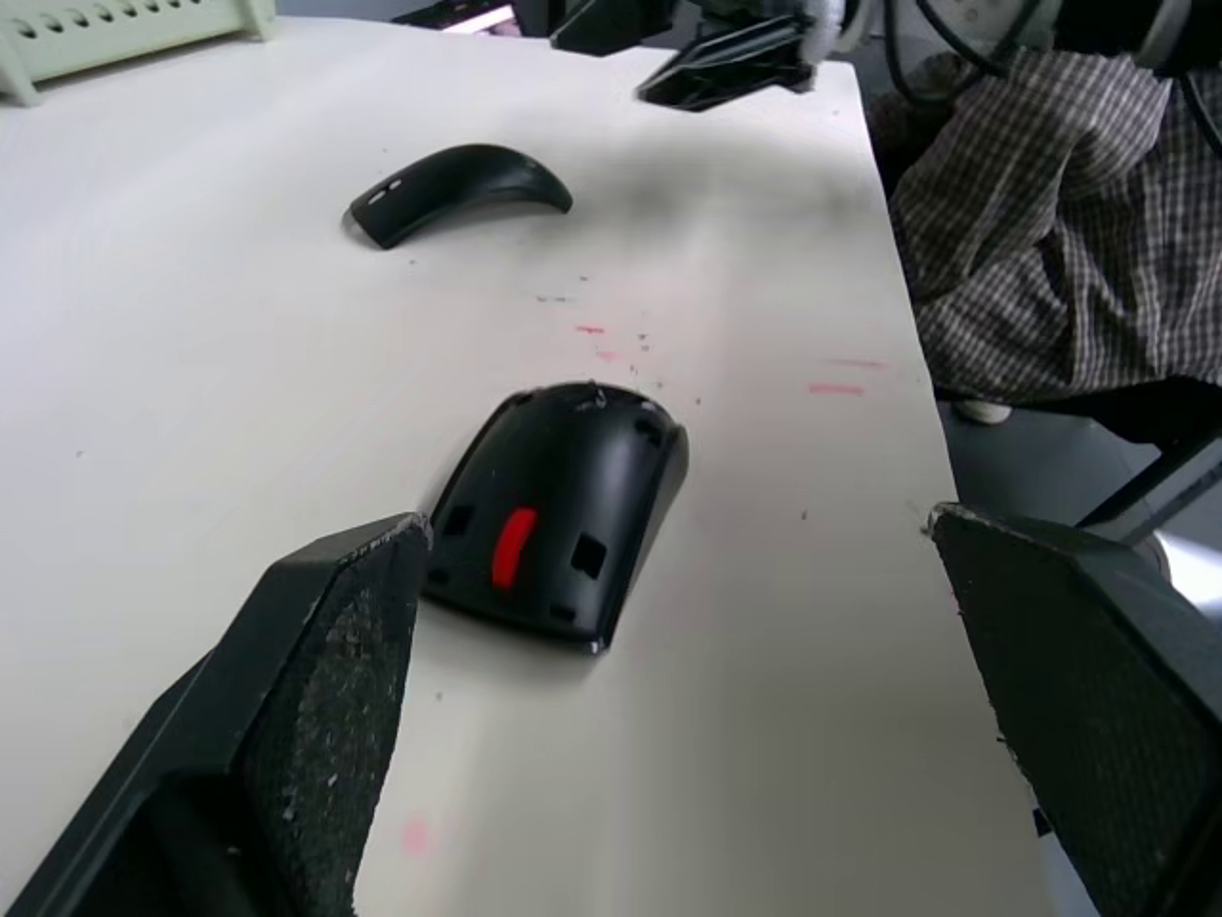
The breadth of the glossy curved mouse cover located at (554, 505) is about 6.1 centimetres.
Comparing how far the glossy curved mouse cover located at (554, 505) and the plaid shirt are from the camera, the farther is the plaid shirt.
